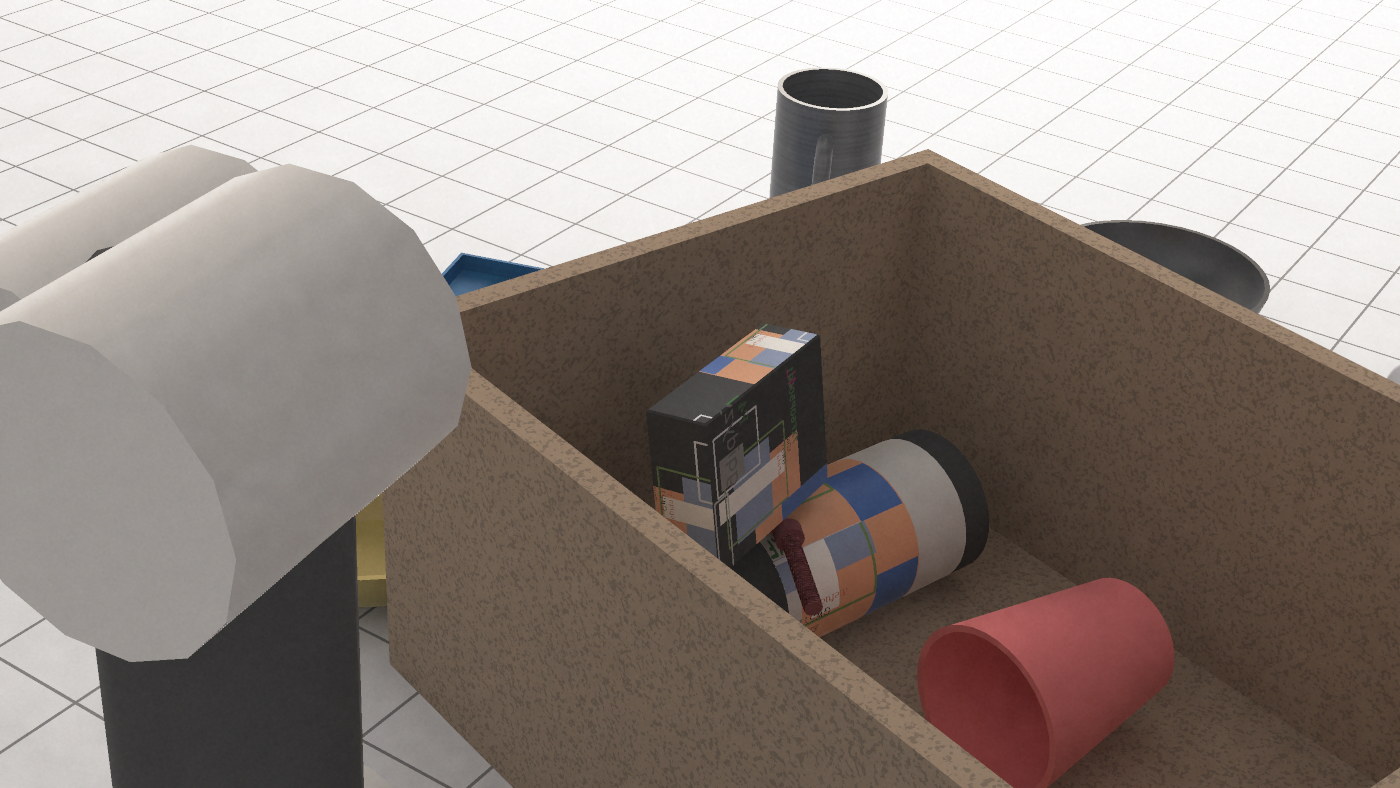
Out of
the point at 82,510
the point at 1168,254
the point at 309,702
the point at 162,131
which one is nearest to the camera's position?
the point at 82,510

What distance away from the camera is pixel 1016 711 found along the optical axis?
0.812 m

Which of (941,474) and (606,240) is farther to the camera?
(606,240)

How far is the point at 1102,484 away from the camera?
0.876 meters

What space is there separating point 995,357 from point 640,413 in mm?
174

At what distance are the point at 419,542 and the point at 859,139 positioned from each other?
457 millimetres

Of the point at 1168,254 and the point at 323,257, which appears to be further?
the point at 1168,254

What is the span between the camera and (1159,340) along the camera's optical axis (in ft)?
2.701

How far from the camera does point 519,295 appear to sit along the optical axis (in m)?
0.777

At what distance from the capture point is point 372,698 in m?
0.820

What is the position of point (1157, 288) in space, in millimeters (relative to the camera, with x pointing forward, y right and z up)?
(815, 192, 44)

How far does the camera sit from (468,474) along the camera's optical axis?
2.386ft

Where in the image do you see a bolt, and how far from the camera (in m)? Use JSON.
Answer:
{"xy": [798, 564], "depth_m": 0.791}

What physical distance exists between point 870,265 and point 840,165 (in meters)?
0.237

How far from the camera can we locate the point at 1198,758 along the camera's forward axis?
0.809 meters

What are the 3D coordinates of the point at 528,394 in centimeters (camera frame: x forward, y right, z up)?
(80.5, -7.1, 0.0)

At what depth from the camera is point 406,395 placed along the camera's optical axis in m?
0.440

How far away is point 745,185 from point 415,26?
35.7 centimetres
